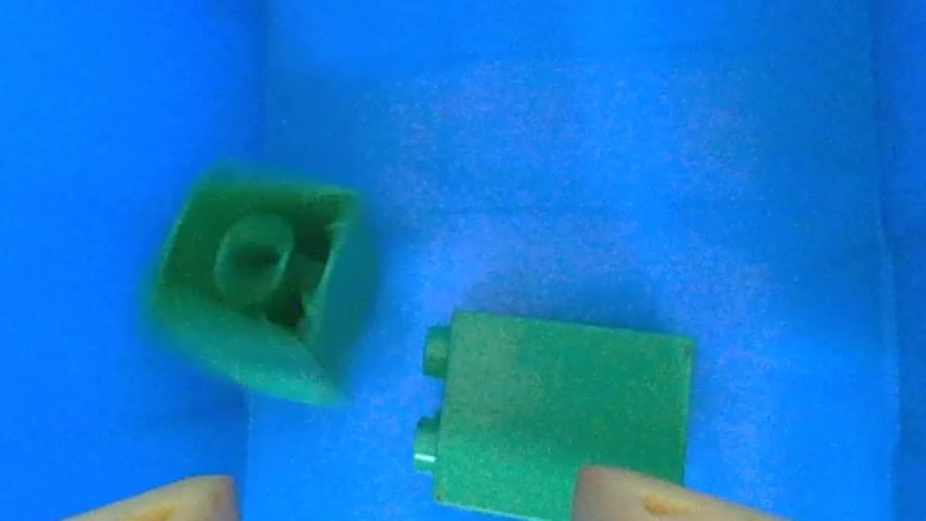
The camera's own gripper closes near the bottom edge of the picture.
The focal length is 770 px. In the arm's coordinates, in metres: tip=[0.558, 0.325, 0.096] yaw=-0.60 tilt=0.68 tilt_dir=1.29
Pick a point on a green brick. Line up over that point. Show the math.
Green brick: pixel (547, 400)
Where the gripper would land: (456, 477)
Offset right in the image ≈ 0.015 m
Offset up in the image ≈ 0.013 m
Image right, in the arm's axes = (cos(yaw), sin(yaw)) = (cos(-0.60), sin(-0.60)) = (0.825, -0.565)
Image up, in the arm's axes = (-sin(yaw), cos(yaw)) = (0.565, 0.825)
Move = offset right * image right + offset up * image up = 0.015 * (0.825, -0.565) + 0.013 * (0.565, 0.825) = (0.020, 0.002) m
Goal = tip + move = (0.558, 0.325) + (0.020, 0.002) = (0.578, 0.327) m
Distance to move = sqrt(0.020^2 + 0.002^2) = 0.02010 m
Lined up already (within 0.02 m)? 0.02010 >= 0.02, so no
